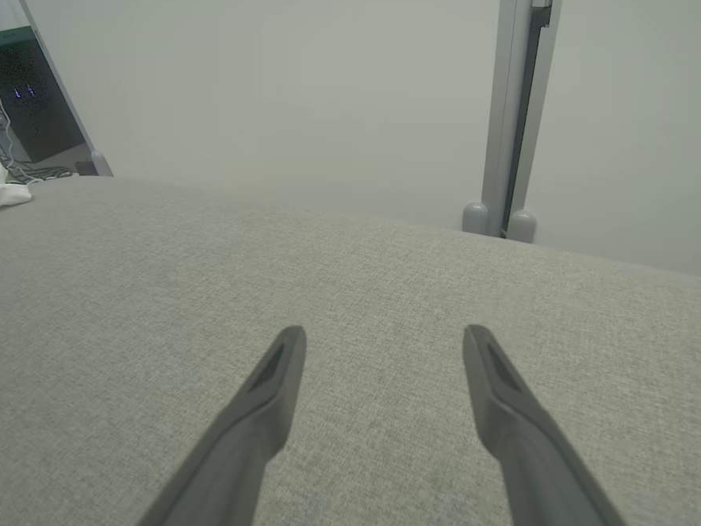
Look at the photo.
Could you tell me how far apart the spot at (166, 420) and the spot at (200, 419) really are?
Answer: About 0.6 in apart.
How far into the scene is the spot at (682, 366), counting from the camera?
Answer: Around 6.7 in.
Estimate how far from the lens the spot at (637, 220) is.
Answer: It's about 19.8 in away.
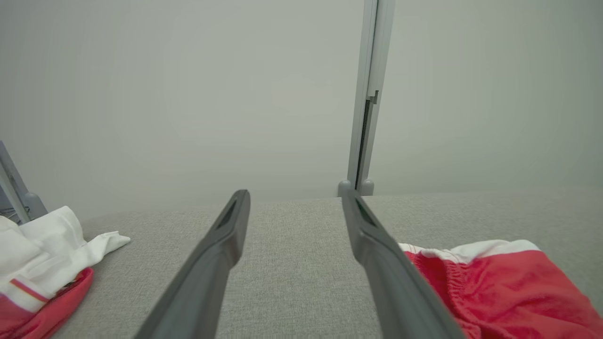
Could you tell me how far apart the spot at (275, 112) and the spot at (131, 227) really are?
Answer: About 16.5 in apart.
How far into the scene is the spot at (275, 112), counting from the camera?
Answer: Around 24.2 in.
Estimate how far from the lens the spot at (131, 227) is.
Answer: It's about 13.0 in away.
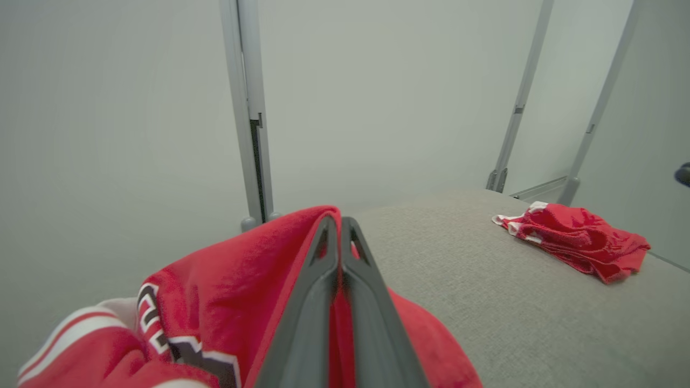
Could you tell me how far apart the spot at (332, 175) and the spot at (477, 334) really are?
Answer: About 23.3 in apart.
How far into the scene is the spot at (477, 334), counting from the camera?
Answer: Around 10.2 in.
Estimate how far from the lens the spot at (82, 157) is.
Answer: It's about 18.6 in away.
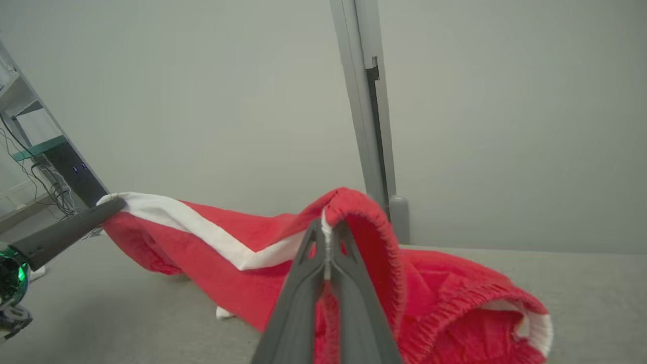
Could you tell me how far apart the spot at (473, 35) and the spot at (99, 111) really are?
Answer: About 37.3 in apart.
How far into the scene is the spot at (473, 35), counting from the camera?
Answer: Around 13.4 in.
Estimate how far from the lens the spot at (550, 236) is.
Answer: It's about 18.3 in away.
